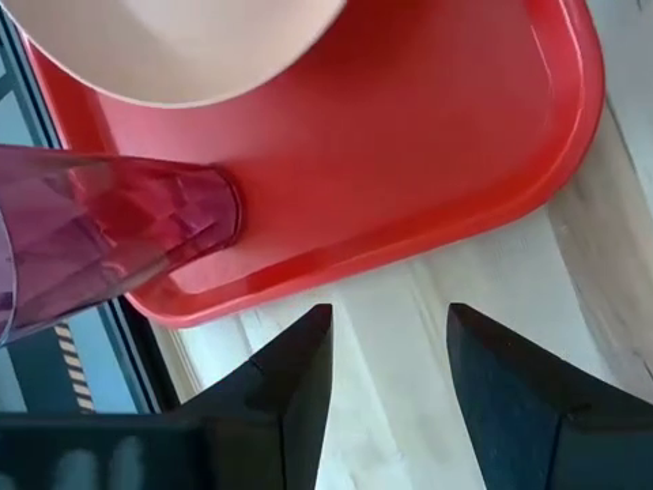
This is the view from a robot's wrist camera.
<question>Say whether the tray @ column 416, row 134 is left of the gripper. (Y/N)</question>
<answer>N</answer>
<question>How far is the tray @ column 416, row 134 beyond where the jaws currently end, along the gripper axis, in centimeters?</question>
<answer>Around 16 cm forward.</answer>
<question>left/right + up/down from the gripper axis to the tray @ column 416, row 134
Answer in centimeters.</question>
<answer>The gripper should go 2 cm right and 3 cm up.</answer>
